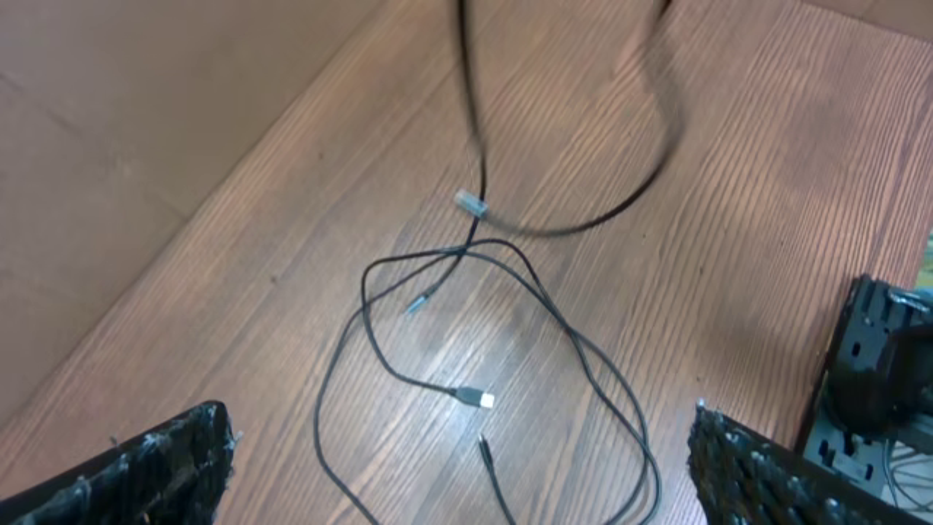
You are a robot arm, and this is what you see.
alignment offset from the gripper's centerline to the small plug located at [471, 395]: 3 millimeters to the right, 286 millimeters down
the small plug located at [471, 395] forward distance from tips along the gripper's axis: 331 millimeters
